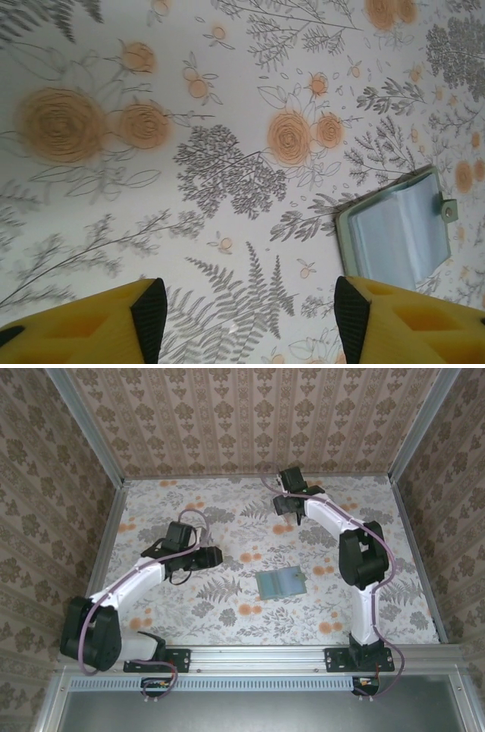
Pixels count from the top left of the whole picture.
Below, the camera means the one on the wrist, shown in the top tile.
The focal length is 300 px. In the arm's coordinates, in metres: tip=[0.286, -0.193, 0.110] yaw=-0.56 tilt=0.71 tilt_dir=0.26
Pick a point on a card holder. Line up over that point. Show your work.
Card holder: pixel (398, 231)
Spot straight below the gripper: (168, 246)
Gap right in the image ≈ 0.203 m
Gap up in the image ≈ -0.005 m (as if seen from straight overhead; perspective puts the point's pixel above the landing spot)
Image right, in the arm's axes = (cos(yaw), sin(yaw)) = (cos(-0.56), sin(-0.56)) = (0.847, -0.531)
Image up, in the arm's axes = (-sin(yaw), cos(yaw)) = (0.531, 0.847)
Move = gap right × image right + gap up × image up = 0.203 × (0.847, -0.531) + (-0.005) × (0.531, 0.847) = (0.169, -0.112) m
Target = tip + move = (0.286, -0.193) + (0.169, -0.112) = (0.455, -0.305) m
Length of the move = √(0.169² + (-0.112)²) = 0.203 m
Lined up to begin with (within 0.02 m)? 0.203 ≥ 0.02, so no
